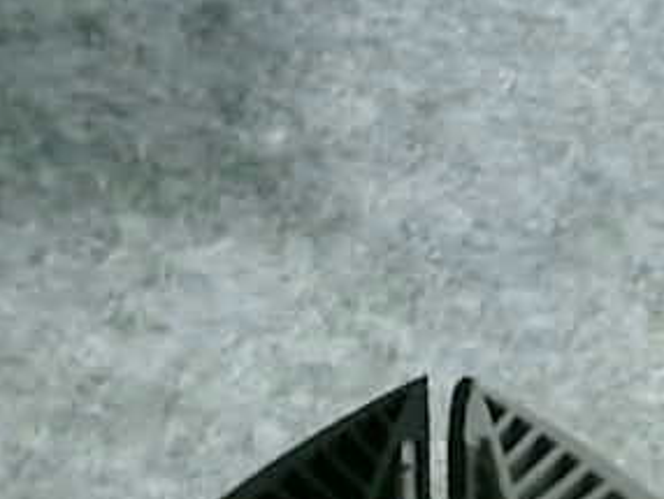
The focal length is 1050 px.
Input: how far is it the surface at column 498, row 286 to the surface at column 70, row 409
(in millimeters) Just the number.
Output: 64
Input: How far is the surface at column 279, row 182 from where the picture was taken? (in millimeters) Just the number.
Output: 157
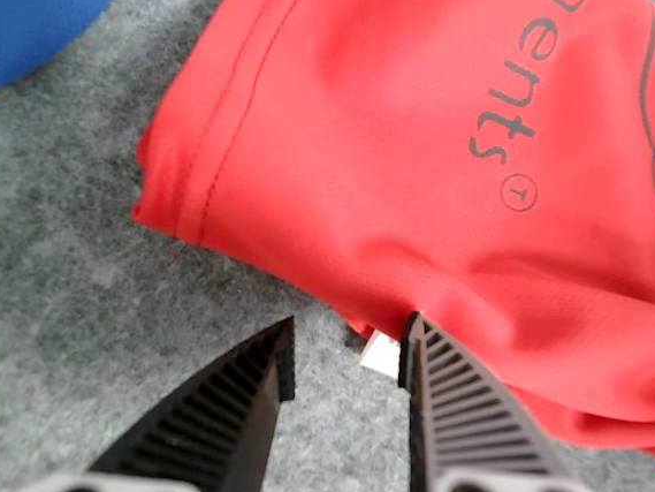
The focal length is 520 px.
Input: how far is it the surface at column 216, row 293 to the surface at column 501, row 187
(in millimeters) Just the number.
Output: 86
Input: How far is the surface at column 578, row 203 from where the picture was taken? (in millimeters) Just the number.
Output: 153
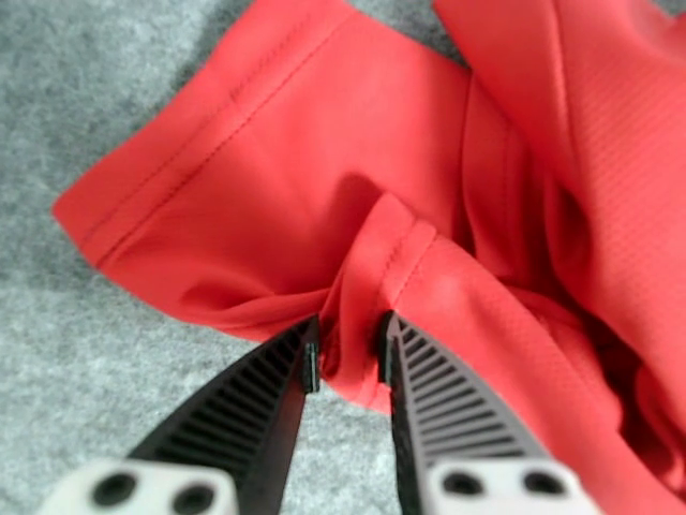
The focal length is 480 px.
Input: how far is it the surface at column 132, row 482 to the surface at column 259, row 233
(in millimeters) Just the number.
Output: 71
Input: How far is the surface at column 220, row 388 from where the picture was taken? (in millimeters) Just the number.
Output: 96
